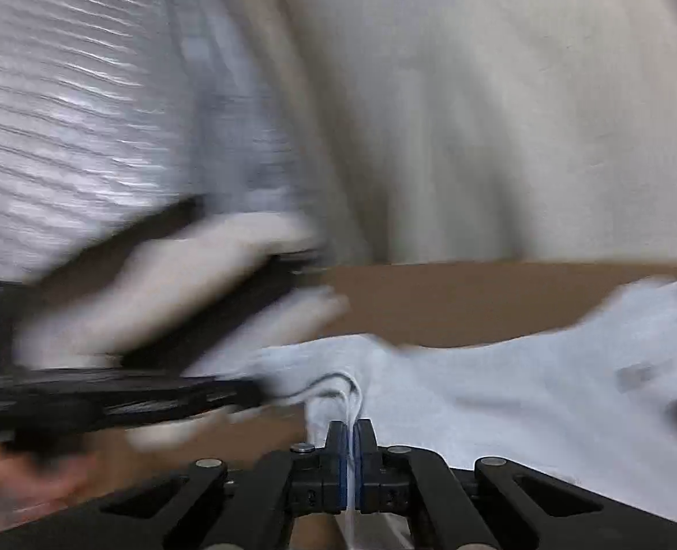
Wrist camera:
what is distance of pixel (307, 154) to the camera
(in inches) Tell me briefly. -> About 53.0 in from the camera.
Range to pixel (210, 482)? (in inches) Answer in a sentence. -> It's about 3.1 in away.
What depth does the camera see pixel (539, 113) at? (in inches) Tell me briefly. -> Approximately 29.3 in.
